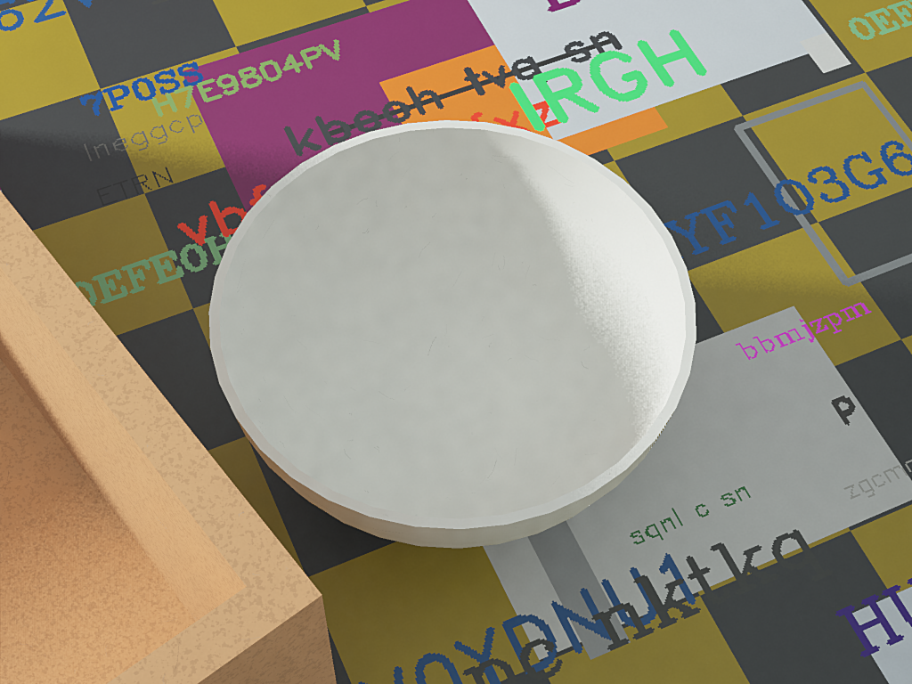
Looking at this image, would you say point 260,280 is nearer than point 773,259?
Yes

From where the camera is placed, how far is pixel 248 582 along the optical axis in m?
0.325

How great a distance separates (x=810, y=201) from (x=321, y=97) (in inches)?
7.15

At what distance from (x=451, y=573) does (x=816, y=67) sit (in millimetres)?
248

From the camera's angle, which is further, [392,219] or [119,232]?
[119,232]

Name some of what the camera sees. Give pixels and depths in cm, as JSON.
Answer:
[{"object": "bowl", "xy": [452, 331], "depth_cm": 49.7}]

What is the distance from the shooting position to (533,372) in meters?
0.489

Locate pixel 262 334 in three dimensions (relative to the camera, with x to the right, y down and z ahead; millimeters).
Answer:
(-60, -2, 464)

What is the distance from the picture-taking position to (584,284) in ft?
1.592

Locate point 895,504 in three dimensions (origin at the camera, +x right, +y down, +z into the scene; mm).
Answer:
(137, 51, 470)

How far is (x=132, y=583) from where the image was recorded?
0.450 meters

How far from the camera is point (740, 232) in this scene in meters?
0.525

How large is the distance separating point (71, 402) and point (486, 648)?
5.55 inches

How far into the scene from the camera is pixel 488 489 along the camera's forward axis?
46.5cm

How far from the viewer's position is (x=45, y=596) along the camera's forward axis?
44.7 cm

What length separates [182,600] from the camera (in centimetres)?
44.2

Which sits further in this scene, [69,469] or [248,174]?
[248,174]

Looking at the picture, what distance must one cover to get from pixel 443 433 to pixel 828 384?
128 mm
